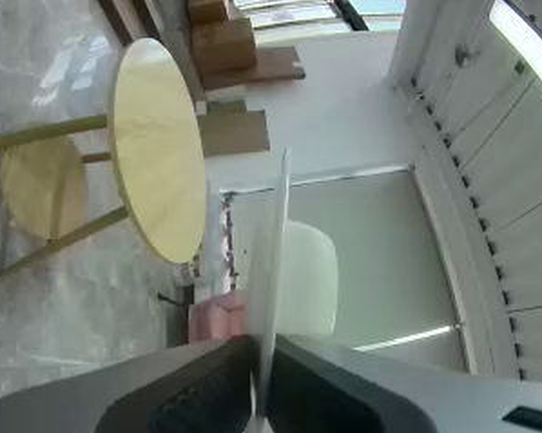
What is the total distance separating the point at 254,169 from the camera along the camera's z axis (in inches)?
110.78

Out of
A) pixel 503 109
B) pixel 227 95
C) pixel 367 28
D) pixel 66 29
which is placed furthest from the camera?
pixel 367 28

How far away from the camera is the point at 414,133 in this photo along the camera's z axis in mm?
2844

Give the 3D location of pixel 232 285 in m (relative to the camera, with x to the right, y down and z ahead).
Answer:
(-0.346, 0.634, 2.465)

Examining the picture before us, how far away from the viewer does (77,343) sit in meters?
0.996

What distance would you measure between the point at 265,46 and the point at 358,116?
1611mm

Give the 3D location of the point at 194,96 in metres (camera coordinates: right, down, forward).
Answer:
(-0.880, -1.393, 2.950)

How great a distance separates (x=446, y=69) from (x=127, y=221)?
3121mm

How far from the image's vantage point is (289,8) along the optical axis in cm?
450.5

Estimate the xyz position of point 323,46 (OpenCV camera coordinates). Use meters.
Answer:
(0.762, -2.403, 3.457)

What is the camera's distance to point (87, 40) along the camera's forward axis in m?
1.242

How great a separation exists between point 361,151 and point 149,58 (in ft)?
8.523

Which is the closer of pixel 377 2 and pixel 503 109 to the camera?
pixel 503 109

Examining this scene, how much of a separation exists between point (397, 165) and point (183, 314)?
261.4cm

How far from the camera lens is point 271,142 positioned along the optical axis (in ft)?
9.582

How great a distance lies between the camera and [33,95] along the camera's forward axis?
2.847ft

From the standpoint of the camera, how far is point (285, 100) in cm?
311.8

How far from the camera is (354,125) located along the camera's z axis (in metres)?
2.928

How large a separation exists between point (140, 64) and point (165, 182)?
0.270 meters

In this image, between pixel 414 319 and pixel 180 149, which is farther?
pixel 414 319

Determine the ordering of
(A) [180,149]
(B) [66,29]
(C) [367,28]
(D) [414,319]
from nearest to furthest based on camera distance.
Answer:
(A) [180,149], (B) [66,29], (D) [414,319], (C) [367,28]

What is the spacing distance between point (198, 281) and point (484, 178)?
2.675 meters

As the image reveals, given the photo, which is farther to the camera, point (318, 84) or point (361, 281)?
point (318, 84)
